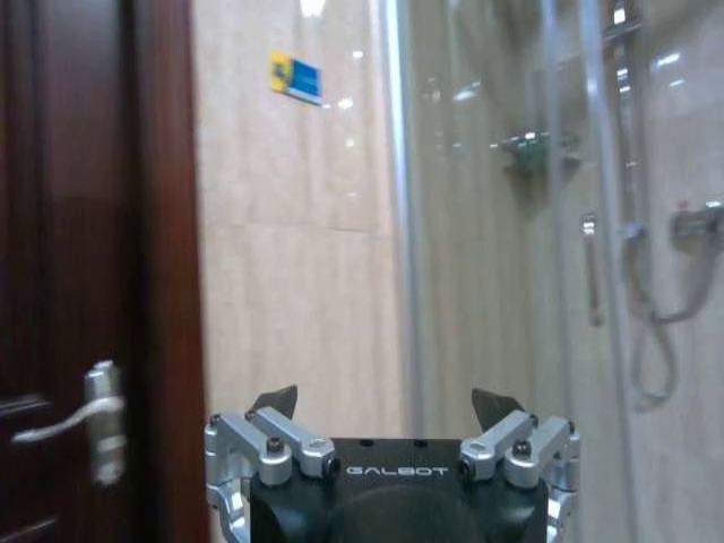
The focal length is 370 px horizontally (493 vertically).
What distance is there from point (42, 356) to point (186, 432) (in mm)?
234

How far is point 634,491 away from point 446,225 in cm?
55.8

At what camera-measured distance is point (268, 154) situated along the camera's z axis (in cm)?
74.2

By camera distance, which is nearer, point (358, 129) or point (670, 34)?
point (358, 129)

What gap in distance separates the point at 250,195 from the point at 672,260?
1.326 metres

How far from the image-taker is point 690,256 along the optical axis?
3.884 ft

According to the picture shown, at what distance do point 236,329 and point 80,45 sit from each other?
0.442m

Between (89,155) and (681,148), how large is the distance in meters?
1.606

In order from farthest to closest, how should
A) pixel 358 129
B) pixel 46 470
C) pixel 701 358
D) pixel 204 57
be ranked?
pixel 701 358
pixel 358 129
pixel 204 57
pixel 46 470

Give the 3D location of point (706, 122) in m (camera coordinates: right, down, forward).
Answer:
(1.051, -0.353, 1.165)

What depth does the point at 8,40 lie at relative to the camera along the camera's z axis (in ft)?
1.829

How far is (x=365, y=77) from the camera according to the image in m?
0.943

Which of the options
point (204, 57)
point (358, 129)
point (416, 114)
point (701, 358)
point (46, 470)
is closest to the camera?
point (46, 470)

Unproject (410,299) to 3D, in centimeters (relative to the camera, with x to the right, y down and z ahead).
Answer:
(9.9, 5.1, 94.8)

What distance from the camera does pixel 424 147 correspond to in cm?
100.8

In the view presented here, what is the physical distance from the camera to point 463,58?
0.935 metres

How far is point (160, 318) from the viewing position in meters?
0.579

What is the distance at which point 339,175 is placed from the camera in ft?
2.831

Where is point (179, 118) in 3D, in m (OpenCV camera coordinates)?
(-0.321, -0.193, 0.609)

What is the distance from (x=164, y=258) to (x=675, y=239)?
1.471 metres

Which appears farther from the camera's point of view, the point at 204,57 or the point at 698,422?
the point at 698,422

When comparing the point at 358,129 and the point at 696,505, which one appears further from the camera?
the point at 696,505

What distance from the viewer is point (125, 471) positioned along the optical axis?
0.620 m
